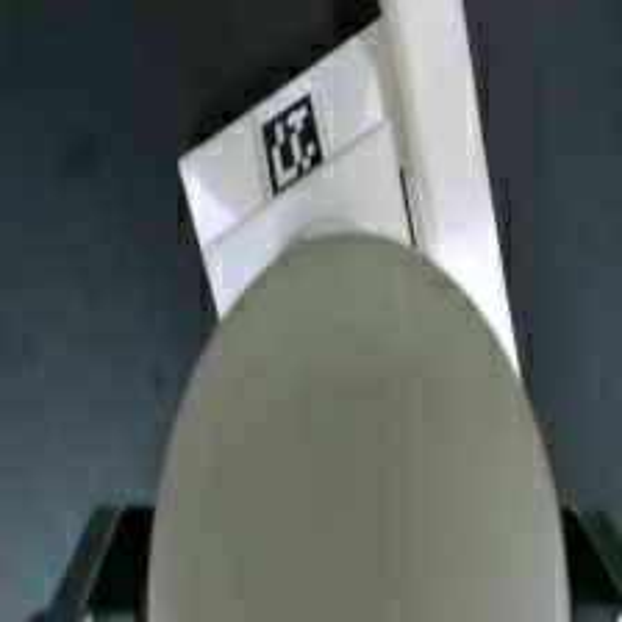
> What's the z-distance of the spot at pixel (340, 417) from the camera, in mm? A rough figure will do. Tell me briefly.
Close to 66 mm.
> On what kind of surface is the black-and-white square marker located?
The marker is on a white, flat-sided object.
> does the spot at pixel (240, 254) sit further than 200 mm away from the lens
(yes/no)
No
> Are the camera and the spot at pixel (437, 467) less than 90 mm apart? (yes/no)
Yes
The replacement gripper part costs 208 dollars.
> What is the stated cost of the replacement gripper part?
The replacement gripper part costs 208 dollars.
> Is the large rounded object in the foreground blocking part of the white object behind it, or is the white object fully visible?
Partly blocked
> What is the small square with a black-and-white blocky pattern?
It is a printed fiducial marker, similar to a QR code.
